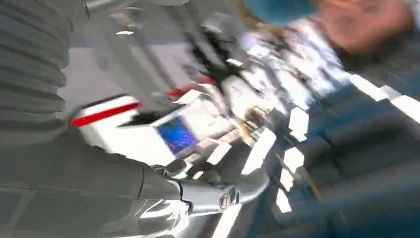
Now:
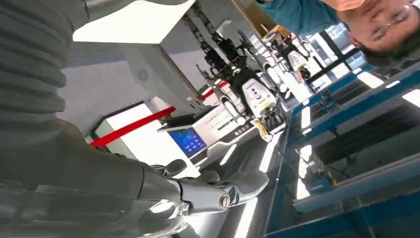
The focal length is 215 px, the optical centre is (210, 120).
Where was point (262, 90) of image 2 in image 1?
[244, 89]
